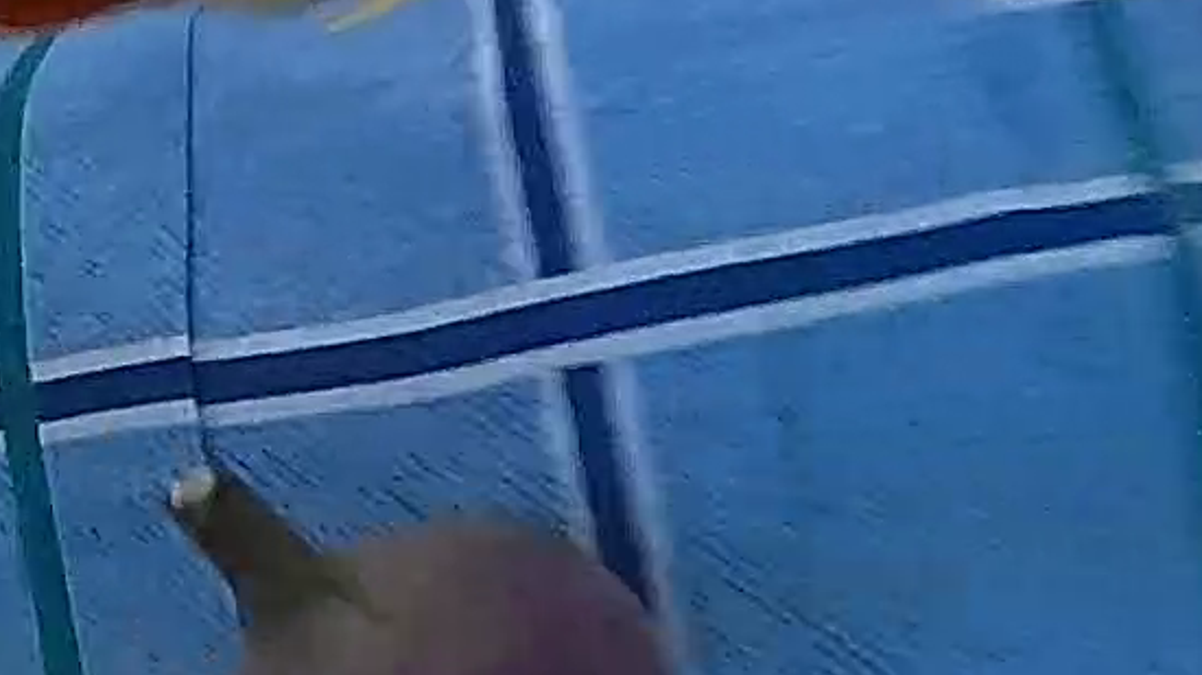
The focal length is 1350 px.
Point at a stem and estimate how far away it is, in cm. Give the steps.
Pixel: (261, 551)
Opposite edges: (179, 478), (307, 606)
Size in pixels = √((307 − 179)² + (606 − 478)²) = 181 px
True size ≈ 1.8 cm
Depth = focal length × true size / size in pixels = 1350 × 1.8 / 181 = 13.4 cm
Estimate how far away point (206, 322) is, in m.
0.17
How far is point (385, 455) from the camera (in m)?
0.17
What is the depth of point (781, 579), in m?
0.16
